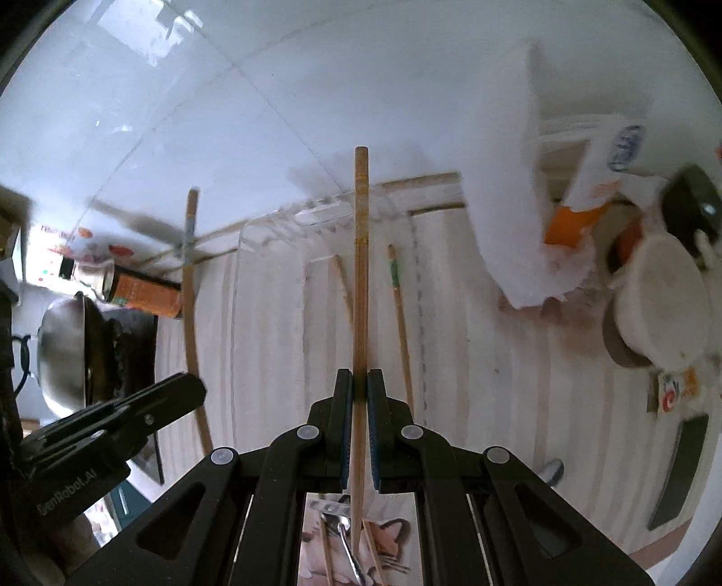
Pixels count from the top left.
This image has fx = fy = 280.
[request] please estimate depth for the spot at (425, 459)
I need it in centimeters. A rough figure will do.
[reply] 7 cm
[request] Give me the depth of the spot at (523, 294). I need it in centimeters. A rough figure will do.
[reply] 17 cm
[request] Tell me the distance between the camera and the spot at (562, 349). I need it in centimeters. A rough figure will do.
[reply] 22 cm
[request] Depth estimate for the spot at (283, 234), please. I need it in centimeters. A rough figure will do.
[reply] 34 cm
